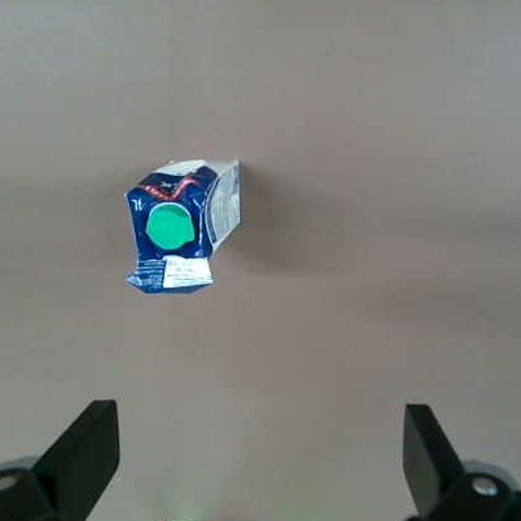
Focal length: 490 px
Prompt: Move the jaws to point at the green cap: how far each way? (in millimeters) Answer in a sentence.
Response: The alignment correction needed for the green cap in the tool frame is 78 millimetres to the left and 44 millimetres up.

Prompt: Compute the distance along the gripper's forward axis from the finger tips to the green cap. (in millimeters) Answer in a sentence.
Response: The gripper's remaining advance to be level with the green cap is 192 millimetres.

